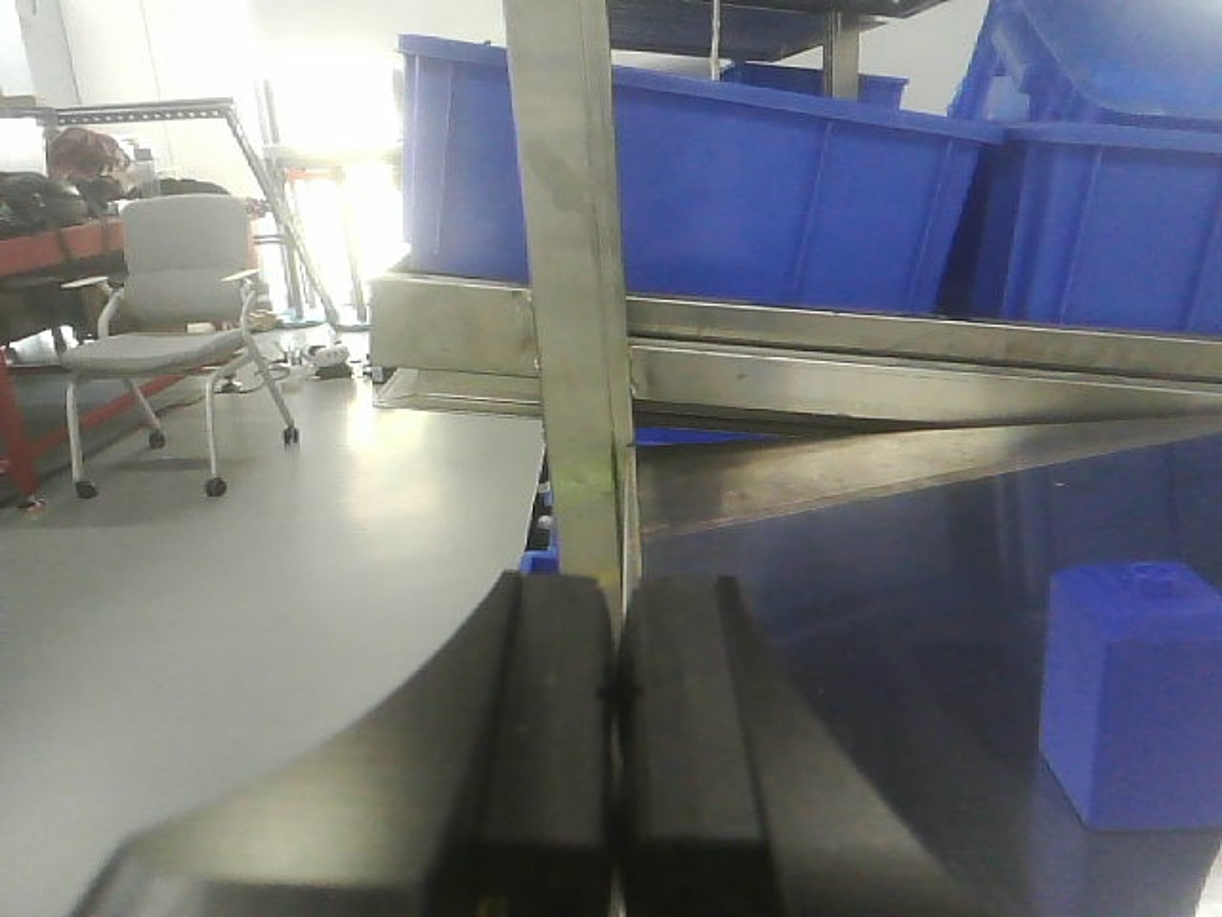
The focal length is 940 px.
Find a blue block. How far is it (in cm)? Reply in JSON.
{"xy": [1140, 698], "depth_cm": 27.7}
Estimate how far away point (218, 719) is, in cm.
159.6
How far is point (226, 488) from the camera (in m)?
2.661
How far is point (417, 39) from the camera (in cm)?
66.6
